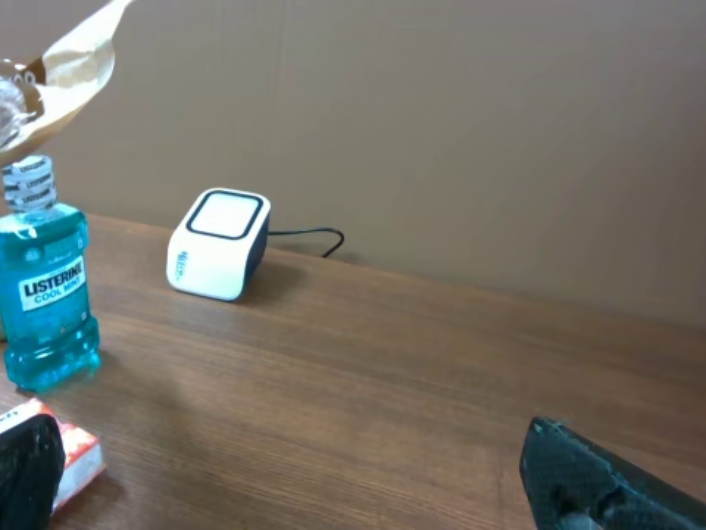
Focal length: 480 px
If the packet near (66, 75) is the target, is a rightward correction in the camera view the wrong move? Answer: yes
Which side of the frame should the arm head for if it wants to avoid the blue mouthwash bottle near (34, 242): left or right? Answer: right
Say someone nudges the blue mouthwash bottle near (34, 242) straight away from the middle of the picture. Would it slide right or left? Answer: left
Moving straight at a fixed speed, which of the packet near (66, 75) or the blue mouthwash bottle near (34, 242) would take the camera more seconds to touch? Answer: the blue mouthwash bottle
